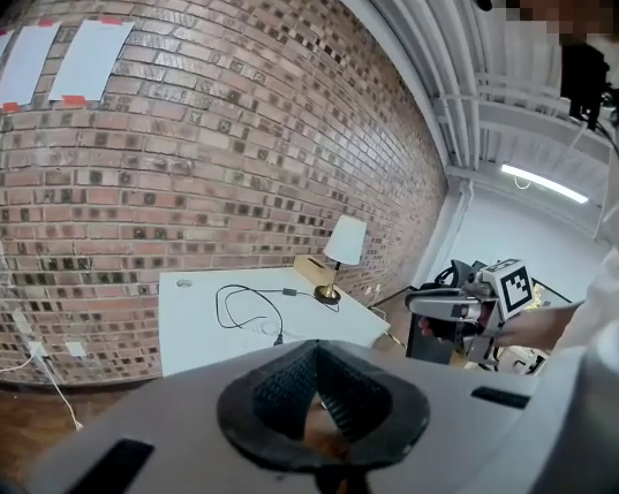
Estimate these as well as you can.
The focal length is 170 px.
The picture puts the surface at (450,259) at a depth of 111.5in.
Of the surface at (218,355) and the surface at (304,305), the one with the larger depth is the surface at (304,305).
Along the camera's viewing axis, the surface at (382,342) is 71.4in out.
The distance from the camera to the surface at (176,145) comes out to 18.4in.
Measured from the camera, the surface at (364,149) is 41.0in away.
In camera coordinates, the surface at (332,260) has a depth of 49.8in.
